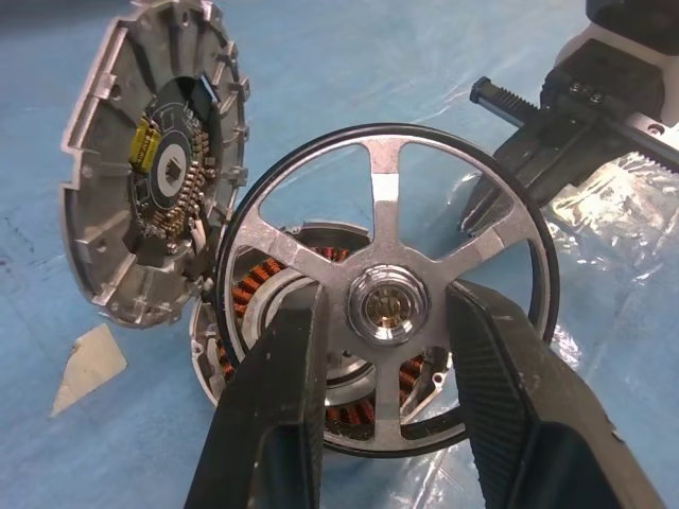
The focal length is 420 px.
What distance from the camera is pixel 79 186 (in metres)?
0.081

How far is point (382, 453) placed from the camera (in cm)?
10.3

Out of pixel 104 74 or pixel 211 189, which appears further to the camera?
pixel 211 189

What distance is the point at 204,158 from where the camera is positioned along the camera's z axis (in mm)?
140

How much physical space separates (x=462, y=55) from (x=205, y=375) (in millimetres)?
339

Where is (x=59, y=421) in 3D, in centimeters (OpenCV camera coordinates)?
(-10.2, 6.0, 15.3)

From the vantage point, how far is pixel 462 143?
0.099 meters

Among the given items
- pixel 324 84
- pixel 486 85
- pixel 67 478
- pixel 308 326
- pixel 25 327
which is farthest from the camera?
pixel 324 84

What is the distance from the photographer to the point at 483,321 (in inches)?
2.92

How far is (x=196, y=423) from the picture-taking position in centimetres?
15.6

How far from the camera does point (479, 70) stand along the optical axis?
1.125 feet

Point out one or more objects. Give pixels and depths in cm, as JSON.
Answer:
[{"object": "spoked rotor", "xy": [387, 308], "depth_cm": 9.5}]

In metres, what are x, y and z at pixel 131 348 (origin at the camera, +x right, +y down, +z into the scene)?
(-0.086, 0.037, 0.173)

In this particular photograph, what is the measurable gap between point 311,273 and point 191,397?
0.097 metres

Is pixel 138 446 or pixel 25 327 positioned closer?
pixel 138 446

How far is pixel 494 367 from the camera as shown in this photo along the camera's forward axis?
6.8cm

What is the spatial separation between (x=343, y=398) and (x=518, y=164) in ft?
0.442

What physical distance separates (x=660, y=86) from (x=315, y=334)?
0.201 meters
